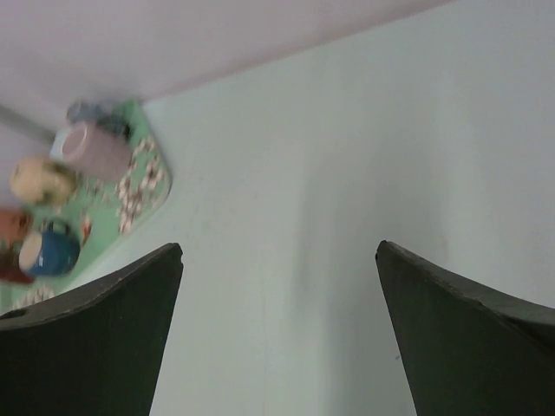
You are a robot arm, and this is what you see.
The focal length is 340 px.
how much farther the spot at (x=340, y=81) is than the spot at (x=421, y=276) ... 35.0 cm
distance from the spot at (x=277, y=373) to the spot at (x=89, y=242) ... 43.5 cm
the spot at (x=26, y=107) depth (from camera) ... 76.9 cm
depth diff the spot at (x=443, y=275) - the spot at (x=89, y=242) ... -50.2 cm
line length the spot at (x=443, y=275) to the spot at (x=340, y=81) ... 40.2 cm
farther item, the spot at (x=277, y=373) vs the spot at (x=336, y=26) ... The spot at (x=336, y=26)
